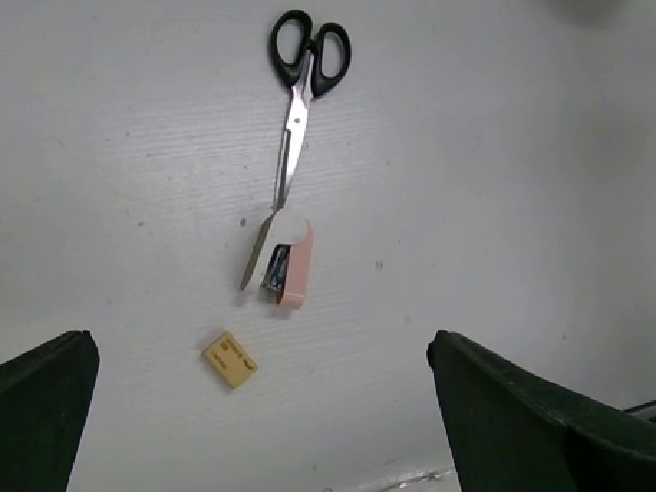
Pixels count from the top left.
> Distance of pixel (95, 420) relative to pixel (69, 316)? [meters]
Around 0.068m.
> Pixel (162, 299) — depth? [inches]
14.3in, roughly.
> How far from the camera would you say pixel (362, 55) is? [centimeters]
45.7cm.
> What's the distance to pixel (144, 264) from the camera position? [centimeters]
That's 36.3cm.
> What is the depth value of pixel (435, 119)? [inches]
Approximately 18.6in.
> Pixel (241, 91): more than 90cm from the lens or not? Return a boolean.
False
